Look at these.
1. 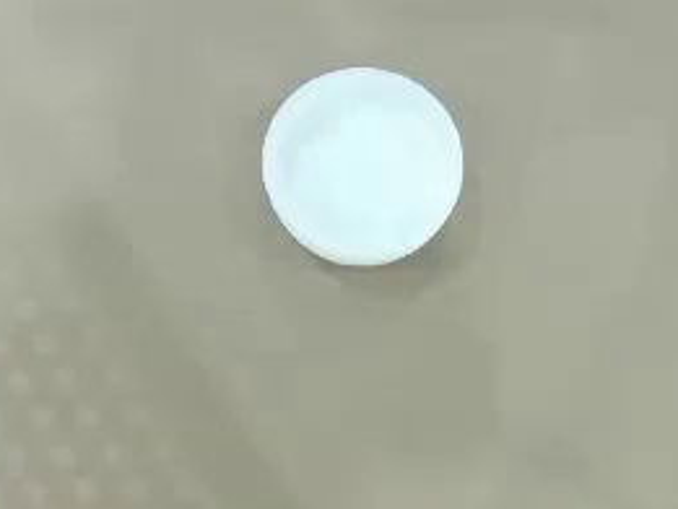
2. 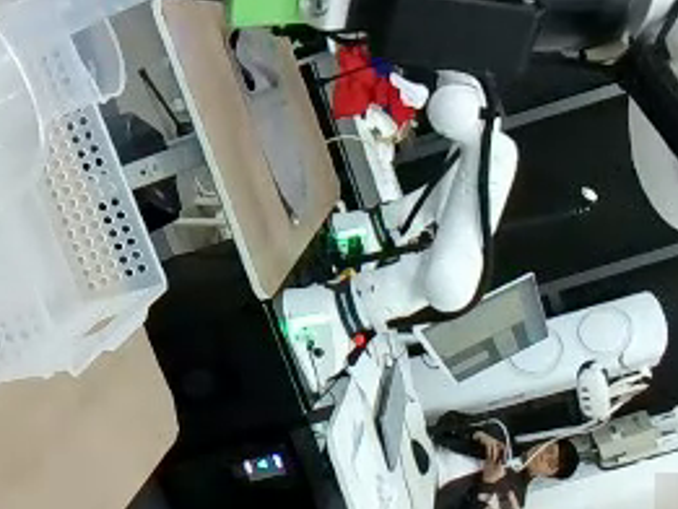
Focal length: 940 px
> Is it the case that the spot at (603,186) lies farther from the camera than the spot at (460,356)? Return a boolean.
true
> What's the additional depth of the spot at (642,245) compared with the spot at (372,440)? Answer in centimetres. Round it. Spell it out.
two hundred forty-eight centimetres
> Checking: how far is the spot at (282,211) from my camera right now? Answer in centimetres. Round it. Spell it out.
two hundred three centimetres
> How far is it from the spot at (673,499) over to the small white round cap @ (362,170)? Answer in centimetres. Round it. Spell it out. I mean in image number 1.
thirteen centimetres
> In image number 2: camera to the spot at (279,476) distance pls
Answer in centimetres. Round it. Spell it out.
two hundred ninety centimetres
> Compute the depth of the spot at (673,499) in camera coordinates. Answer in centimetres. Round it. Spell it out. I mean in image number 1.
twenty-four centimetres
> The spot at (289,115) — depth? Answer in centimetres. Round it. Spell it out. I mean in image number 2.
two hundred thirty-two centimetres
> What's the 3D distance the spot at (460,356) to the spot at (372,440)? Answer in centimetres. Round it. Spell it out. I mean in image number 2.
eighty-one centimetres
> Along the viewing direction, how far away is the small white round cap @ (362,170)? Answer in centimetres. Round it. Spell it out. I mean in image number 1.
twenty-five centimetres
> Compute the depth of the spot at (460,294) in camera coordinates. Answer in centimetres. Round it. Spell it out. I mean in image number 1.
twenty-six centimetres
